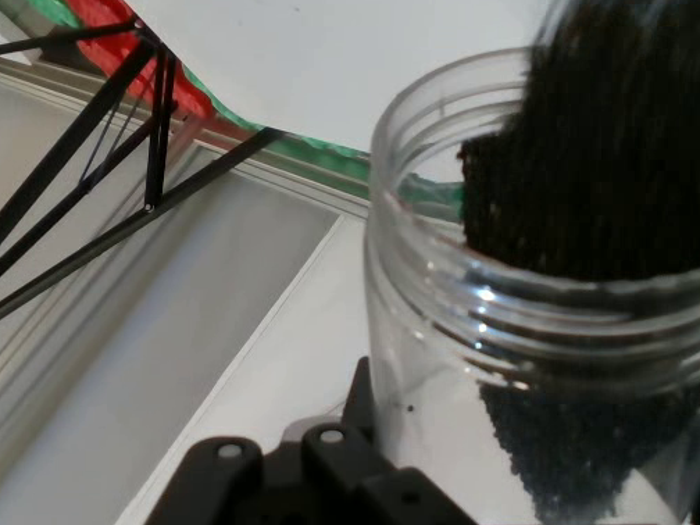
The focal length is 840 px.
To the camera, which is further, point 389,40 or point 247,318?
point 247,318

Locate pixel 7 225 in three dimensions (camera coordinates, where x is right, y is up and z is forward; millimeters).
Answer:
(-347, 38, 856)

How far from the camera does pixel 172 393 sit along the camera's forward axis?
0.962m

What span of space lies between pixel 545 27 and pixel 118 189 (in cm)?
91.8

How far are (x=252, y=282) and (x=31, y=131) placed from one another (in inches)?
35.10

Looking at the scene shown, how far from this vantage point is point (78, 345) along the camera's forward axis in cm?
109.5

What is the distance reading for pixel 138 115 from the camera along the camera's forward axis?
1.245m

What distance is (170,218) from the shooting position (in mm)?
1137

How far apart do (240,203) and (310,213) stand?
0.436 feet

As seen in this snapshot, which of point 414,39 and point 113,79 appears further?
point 113,79

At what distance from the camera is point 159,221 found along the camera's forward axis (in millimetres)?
1138

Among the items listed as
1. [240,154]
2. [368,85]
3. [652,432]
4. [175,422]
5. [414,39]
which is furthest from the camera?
[175,422]

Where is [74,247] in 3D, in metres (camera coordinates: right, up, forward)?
(-0.404, 0.022, 1.235)

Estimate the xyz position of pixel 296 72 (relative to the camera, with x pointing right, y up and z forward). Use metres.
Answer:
(-0.040, 0.142, 0.626)

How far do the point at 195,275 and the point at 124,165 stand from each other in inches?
10.90

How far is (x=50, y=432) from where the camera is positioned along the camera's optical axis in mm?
1052

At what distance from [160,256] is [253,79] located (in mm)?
478

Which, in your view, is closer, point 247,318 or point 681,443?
point 681,443

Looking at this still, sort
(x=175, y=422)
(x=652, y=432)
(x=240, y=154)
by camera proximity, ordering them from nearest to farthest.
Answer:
(x=652, y=432)
(x=240, y=154)
(x=175, y=422)

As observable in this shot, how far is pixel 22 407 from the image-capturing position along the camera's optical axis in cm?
107.4

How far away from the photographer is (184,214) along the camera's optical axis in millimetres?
1138

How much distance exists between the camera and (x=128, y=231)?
32.35 inches

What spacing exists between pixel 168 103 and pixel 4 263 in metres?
0.252
